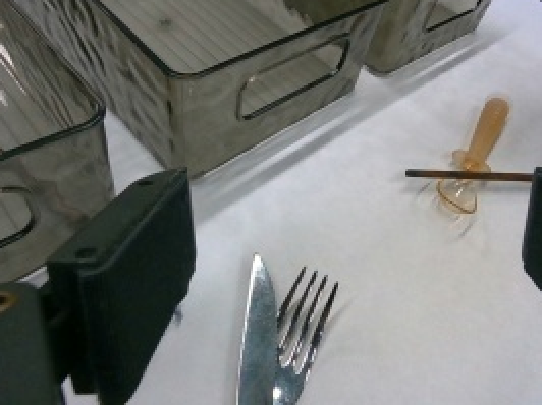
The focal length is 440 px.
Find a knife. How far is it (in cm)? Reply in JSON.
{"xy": [257, 359], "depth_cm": 18.6}
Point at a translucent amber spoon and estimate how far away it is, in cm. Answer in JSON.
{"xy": [457, 190], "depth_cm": 28.3}
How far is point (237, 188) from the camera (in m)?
0.247
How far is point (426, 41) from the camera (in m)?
0.356
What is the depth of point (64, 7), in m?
0.236
